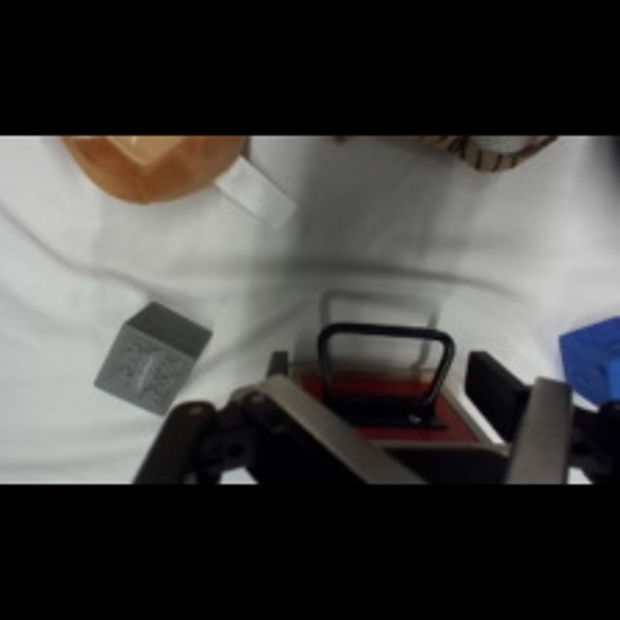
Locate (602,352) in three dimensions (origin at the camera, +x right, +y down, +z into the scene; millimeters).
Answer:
(243, 32, 280)

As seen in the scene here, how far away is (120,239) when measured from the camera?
26.3 centimetres

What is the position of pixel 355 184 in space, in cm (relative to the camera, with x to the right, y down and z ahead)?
(3.4, -10.1, 26.0)

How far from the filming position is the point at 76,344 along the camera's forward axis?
287mm

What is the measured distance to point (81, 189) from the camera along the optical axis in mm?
250

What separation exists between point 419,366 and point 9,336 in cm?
35.5

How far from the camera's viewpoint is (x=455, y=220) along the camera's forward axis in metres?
0.271

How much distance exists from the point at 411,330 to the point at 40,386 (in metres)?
0.323

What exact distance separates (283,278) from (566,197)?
0.236 metres

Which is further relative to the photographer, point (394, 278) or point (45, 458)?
point (45, 458)

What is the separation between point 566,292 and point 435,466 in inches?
11.50

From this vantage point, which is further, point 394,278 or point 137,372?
point 394,278

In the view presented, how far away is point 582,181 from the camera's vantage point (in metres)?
0.265

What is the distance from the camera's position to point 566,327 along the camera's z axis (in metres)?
0.306

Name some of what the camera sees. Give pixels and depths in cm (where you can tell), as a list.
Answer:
- black wire handle [383,363]
- drawer [394,402]: 26.2 cm
- grey cube [150,358]: 24.2 cm

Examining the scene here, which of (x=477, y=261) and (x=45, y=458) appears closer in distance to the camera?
(x=477, y=261)

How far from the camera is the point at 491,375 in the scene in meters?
0.127

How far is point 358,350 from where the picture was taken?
11.83 inches
